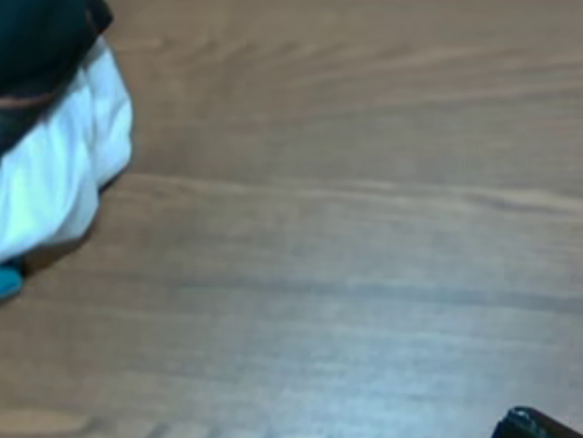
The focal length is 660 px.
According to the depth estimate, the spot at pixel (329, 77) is 48.3 centimeters from the camera.
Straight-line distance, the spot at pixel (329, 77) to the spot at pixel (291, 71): 2.8 centimeters.
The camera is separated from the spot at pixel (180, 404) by 37.2 centimeters.
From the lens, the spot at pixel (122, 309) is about 39.3 centimeters away.
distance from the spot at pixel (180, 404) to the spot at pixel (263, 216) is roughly 12.9 centimeters
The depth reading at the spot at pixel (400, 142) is 46.2 centimeters.
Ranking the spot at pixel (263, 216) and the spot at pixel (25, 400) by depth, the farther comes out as the spot at pixel (263, 216).
